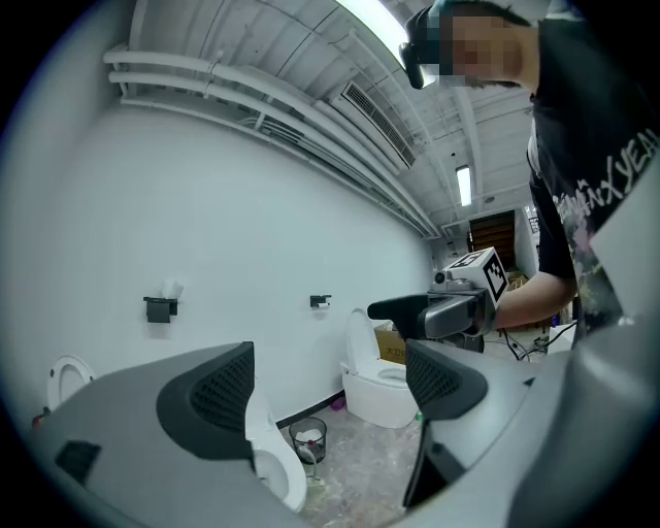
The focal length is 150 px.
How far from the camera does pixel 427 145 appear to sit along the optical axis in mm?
1569

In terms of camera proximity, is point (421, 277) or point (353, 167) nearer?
point (353, 167)

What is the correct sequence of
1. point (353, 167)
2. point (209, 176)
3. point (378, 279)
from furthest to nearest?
point (378, 279) → point (353, 167) → point (209, 176)

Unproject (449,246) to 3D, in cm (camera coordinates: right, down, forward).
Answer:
(369.9, -58.9, 429.0)

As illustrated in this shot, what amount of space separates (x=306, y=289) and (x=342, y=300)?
44.8 cm

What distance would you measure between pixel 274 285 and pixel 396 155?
1.944 metres

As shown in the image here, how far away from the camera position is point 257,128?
3.463 feet

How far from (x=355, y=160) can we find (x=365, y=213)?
2.572 ft

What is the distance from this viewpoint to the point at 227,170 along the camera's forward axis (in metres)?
0.981

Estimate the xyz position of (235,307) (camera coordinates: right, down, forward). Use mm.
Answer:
(-644, 281, 915)

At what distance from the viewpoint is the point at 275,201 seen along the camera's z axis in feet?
4.087

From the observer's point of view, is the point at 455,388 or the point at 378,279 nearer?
the point at 455,388

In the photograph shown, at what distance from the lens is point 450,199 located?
267.5 centimetres

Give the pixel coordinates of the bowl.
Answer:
(277, 474)

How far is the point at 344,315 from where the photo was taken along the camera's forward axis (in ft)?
5.124

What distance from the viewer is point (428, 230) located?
11.511 feet

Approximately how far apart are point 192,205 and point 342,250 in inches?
55.38

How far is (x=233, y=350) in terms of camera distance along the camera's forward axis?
7.3 centimetres
